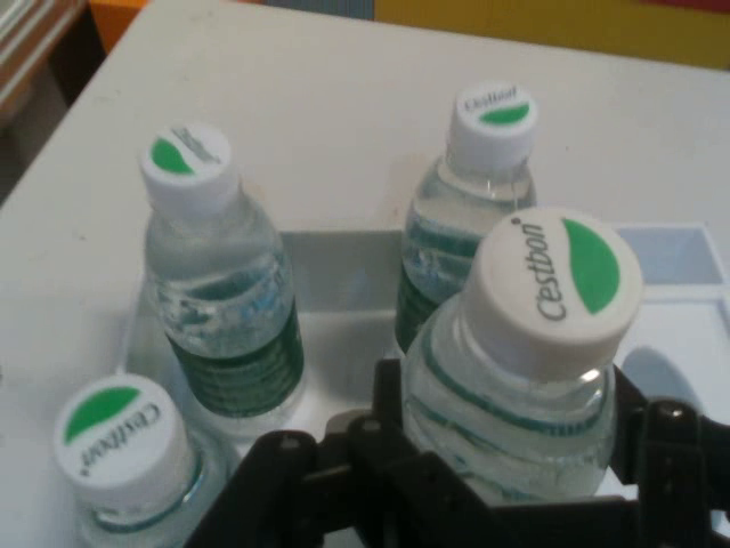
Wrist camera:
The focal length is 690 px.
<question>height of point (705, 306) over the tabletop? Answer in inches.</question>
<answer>3.0 in.</answer>
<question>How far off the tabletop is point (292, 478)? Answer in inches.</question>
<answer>9.2 in.</answer>
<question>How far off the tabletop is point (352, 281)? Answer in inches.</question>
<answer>1.4 in.</answer>
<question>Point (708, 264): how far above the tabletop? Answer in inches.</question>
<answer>2.9 in.</answer>
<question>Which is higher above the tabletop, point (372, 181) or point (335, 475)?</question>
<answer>Point (335, 475).</answer>
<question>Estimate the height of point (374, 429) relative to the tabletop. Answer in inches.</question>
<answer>9.1 in.</answer>
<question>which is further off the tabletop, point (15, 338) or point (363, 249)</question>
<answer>Point (363, 249).</answer>
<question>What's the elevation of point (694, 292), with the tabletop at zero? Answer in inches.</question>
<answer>3.1 in.</answer>
